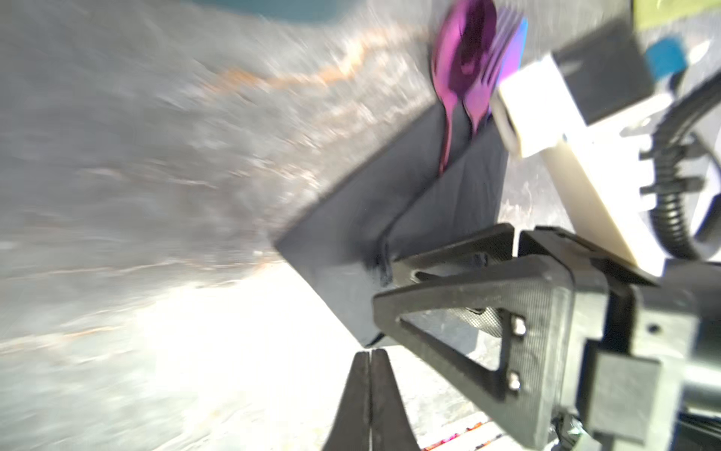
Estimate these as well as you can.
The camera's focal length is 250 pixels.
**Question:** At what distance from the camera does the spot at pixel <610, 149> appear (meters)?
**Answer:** 0.094 meters

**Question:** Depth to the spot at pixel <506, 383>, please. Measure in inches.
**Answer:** 3.8 inches

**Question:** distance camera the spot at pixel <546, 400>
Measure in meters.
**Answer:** 0.087 meters

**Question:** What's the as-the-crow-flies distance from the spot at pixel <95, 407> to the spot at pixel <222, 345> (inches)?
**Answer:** 2.2 inches

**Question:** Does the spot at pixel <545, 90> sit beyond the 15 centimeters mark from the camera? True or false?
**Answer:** false

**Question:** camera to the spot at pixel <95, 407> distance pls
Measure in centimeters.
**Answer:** 12.1 centimeters

